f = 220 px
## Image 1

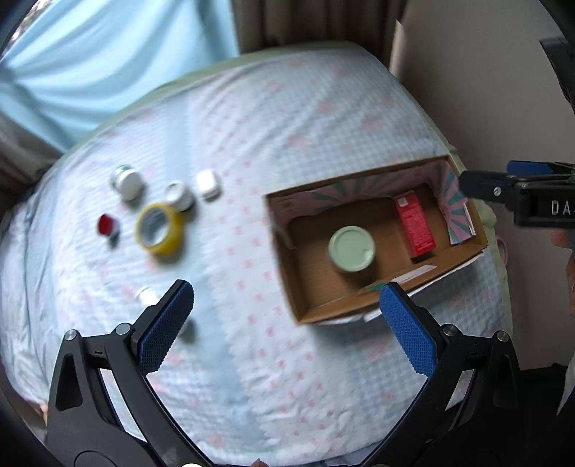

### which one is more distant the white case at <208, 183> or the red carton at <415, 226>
The white case.

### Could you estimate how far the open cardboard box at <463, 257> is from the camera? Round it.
Around 10 inches.

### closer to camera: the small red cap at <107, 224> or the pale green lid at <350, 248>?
The pale green lid.

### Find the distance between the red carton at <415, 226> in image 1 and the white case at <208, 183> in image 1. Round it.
Around 15 inches.

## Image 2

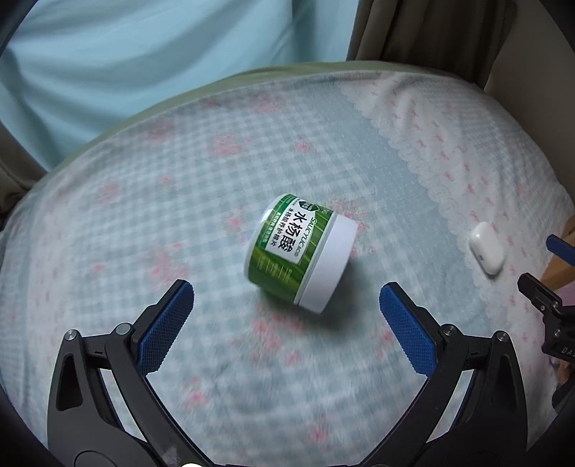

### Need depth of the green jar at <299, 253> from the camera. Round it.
Around 5 inches.

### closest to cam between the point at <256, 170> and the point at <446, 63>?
The point at <256, 170>.

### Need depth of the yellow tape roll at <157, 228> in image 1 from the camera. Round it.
Around 16 inches.

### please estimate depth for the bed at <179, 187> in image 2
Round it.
Around 9 inches.

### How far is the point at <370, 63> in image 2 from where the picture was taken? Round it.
Around 16 inches.

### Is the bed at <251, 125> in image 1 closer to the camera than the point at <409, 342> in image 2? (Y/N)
N.

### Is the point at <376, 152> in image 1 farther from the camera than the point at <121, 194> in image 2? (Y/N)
Y.

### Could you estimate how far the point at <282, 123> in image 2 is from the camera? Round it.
Around 10 inches.

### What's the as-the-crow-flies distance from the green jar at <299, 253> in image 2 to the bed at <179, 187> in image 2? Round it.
Around 7 inches.

